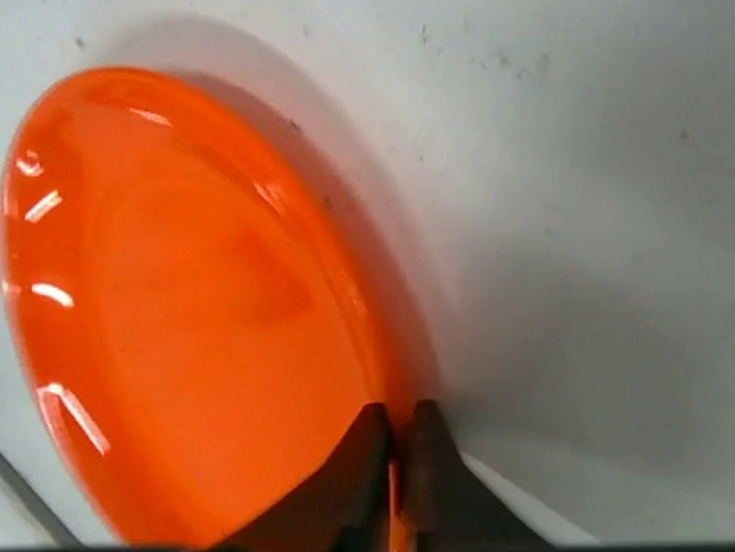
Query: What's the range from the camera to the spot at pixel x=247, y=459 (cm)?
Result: 19.3
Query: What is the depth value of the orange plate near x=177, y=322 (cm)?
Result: 19.6
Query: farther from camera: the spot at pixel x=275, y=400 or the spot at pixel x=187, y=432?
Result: spot at pixel x=187, y=432
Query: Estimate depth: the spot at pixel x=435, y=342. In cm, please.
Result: 13.9
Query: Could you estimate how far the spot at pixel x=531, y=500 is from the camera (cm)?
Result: 13.4
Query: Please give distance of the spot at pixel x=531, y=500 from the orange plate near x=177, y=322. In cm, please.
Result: 10.8
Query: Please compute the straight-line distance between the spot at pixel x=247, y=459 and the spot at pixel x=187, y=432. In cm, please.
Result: 2.6
